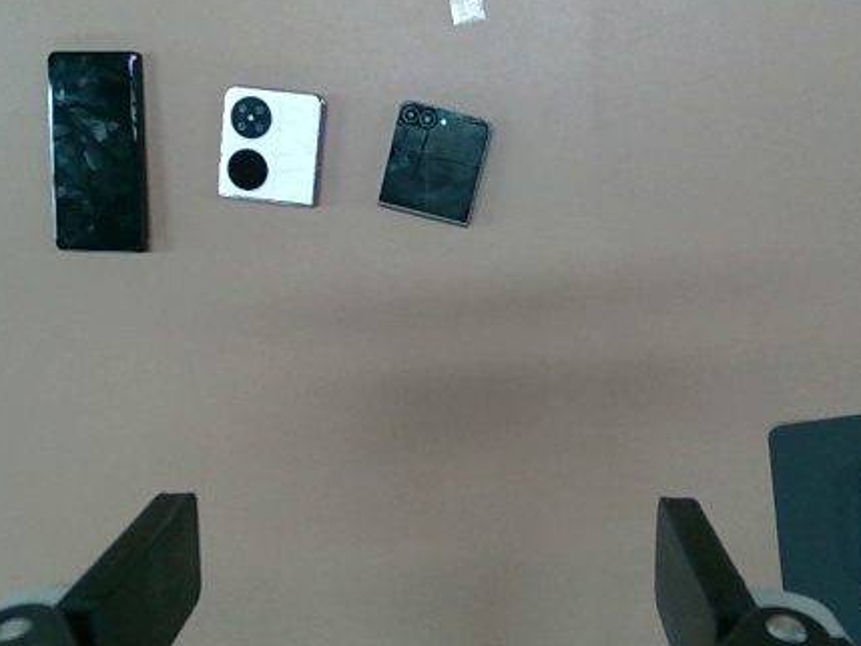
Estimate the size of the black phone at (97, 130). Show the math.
Real size ≈ 15.4 cm
Edges: (94, 53), (103, 249)
Size in the image = sqrt((103 - 94)^2 + (249 - 53)^2) = 196 px
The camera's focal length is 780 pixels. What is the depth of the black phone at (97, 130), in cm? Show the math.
Distance = focal length * real size / size in the image = 780 * 15.4 / 196 = 61.3 cm
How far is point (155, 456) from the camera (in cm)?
64.7
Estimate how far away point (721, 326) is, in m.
0.61
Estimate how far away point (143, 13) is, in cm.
59.9
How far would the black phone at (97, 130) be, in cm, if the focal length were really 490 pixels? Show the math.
Distance = focal length * real size / size in the image = 490 * 15.4 / 196 = 38.5 cm
